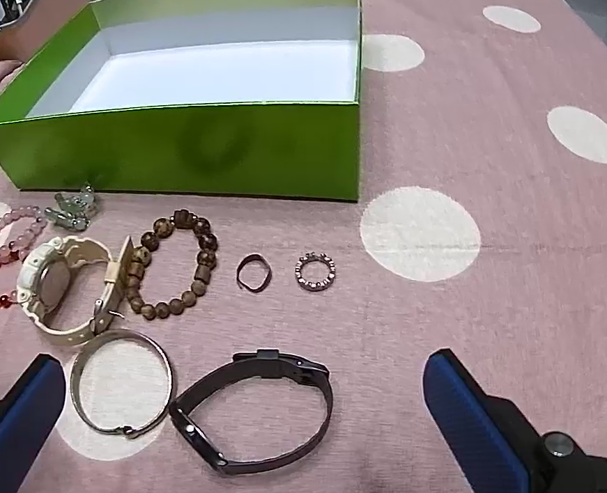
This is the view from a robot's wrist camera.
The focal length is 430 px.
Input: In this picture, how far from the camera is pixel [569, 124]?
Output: Around 29.4 cm
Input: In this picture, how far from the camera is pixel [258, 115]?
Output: Around 21.3 cm
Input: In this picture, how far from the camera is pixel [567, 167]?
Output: Around 26.8 cm
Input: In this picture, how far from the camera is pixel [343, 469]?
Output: Around 17.5 cm
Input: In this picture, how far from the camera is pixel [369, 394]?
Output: Around 19.5 cm
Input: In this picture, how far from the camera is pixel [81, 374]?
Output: Around 20.7 cm
